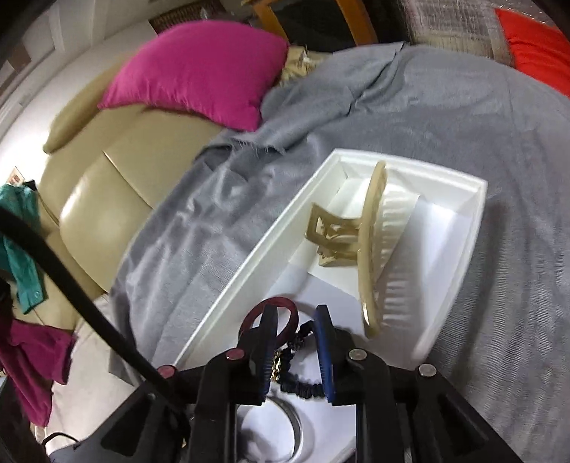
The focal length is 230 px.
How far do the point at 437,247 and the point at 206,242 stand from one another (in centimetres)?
26.2

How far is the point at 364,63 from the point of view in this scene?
1.215 ft

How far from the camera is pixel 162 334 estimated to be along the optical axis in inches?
9.32

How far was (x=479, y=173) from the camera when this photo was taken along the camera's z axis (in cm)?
15.7

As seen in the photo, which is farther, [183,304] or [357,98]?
[357,98]

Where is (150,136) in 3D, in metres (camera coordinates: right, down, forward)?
(-0.291, -0.211, 0.406)

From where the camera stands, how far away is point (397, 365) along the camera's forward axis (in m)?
0.110

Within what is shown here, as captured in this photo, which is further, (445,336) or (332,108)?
(332,108)

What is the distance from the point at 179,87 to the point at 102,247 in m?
0.360

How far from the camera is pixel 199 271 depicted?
265 mm

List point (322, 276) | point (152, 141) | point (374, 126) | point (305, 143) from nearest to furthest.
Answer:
point (322, 276) → point (374, 126) → point (305, 143) → point (152, 141)

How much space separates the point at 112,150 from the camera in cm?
38.8

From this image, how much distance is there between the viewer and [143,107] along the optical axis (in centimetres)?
42.3

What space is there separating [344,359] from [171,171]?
454 mm

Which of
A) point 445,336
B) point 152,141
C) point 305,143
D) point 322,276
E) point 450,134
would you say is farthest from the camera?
point 152,141

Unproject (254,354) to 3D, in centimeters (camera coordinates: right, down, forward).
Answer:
(-1.2, 4.7, 7.9)

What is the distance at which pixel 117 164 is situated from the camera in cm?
38.3

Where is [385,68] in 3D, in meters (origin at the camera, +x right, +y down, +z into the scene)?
(0.200, -0.341, 0.352)

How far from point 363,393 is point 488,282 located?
12.1cm

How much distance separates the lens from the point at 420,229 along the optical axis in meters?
0.153

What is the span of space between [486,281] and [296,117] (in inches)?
15.08

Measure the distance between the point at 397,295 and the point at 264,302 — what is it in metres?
0.101

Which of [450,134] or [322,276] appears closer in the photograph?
[322,276]
